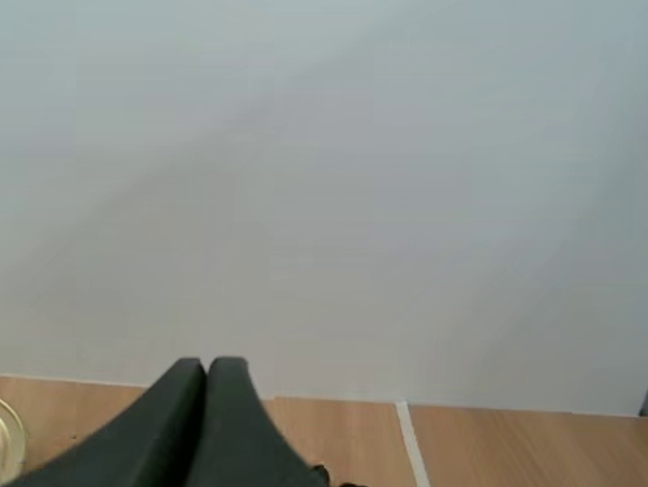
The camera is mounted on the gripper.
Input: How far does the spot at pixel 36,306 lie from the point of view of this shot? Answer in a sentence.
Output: The spot at pixel 36,306 sits about 57.3 cm away.
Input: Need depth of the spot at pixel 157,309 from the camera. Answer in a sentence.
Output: It's about 58.2 cm away.
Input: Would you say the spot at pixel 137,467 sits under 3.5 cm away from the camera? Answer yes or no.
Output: No.
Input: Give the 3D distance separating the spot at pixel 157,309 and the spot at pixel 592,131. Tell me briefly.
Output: Best guess: 43.0 cm.
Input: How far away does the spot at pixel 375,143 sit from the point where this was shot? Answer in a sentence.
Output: Its depth is about 52.3 cm.
